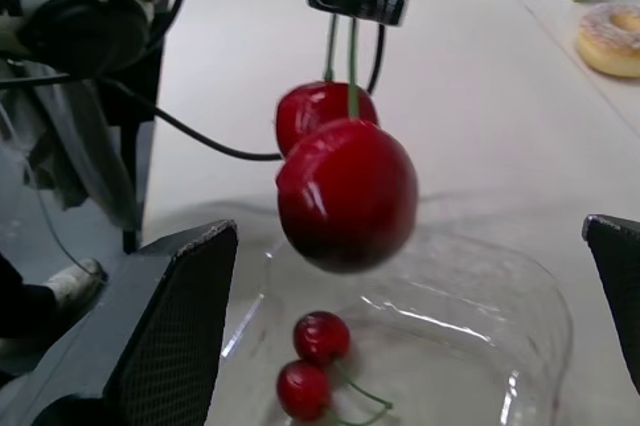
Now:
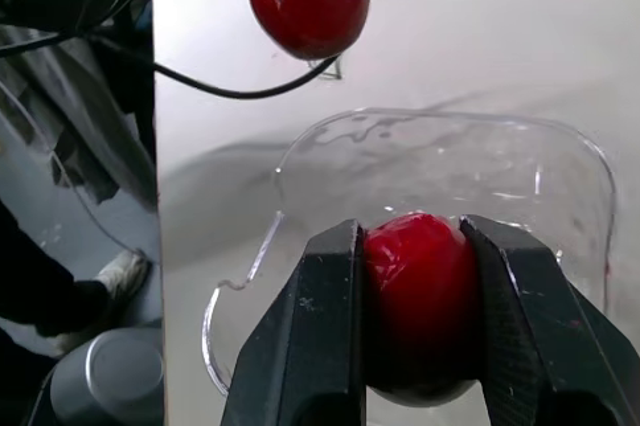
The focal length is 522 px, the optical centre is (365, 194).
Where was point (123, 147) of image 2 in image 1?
[102, 160]
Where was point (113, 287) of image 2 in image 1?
[61, 296]
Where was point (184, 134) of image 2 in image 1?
[177, 183]
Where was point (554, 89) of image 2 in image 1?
[531, 205]
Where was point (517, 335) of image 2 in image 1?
on the gripper
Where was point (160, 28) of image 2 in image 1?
[169, 70]
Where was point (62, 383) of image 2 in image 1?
[5, 413]
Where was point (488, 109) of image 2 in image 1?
[469, 213]
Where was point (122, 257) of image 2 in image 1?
[77, 266]
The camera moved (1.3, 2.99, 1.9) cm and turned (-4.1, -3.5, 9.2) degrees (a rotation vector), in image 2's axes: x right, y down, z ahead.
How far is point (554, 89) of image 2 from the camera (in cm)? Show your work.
In image 1: (531, 205)
Lens distortion: small
Corrected for the turn = (531, 205) rotated by (4.1, 3.5, -9.2) degrees = (564, 138)
Shift in y = 138 - 89 = 49 px
Pixels from centre = 138 - 194 = -56 px
Depth = (focal length · move down - pixels from centre · move ahead) / shift = (522 · 2.99 - (-56) · 1.9) / 49 = (1560.78 - (-106.4)) / 49 = 1667.18 / 49 = 34.0 cm
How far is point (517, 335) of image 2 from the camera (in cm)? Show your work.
In image 1: it moves with the camera, so can't triangulate
Estimated depth ≈ 6.5 cm
